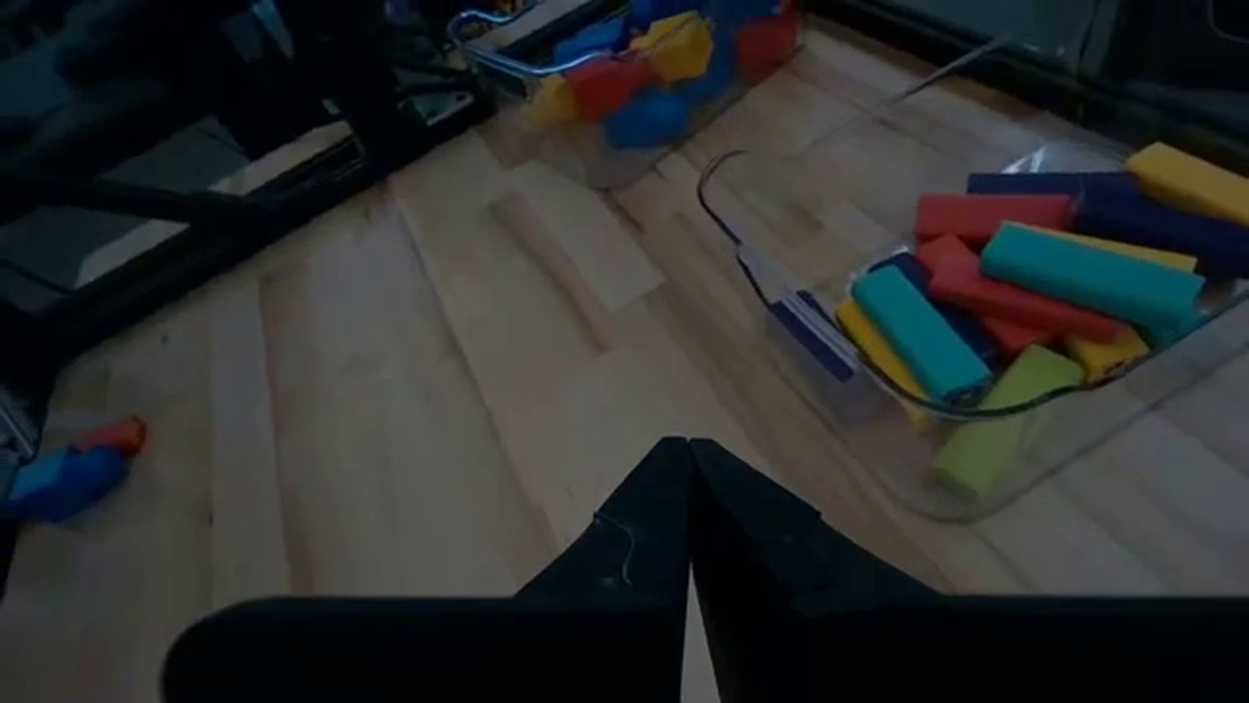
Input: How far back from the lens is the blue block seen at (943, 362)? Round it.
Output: Roughly 0.27 m from the viewpoint.
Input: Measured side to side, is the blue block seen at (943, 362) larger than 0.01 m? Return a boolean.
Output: True
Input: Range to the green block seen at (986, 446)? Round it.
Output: Roughly 0.26 m.
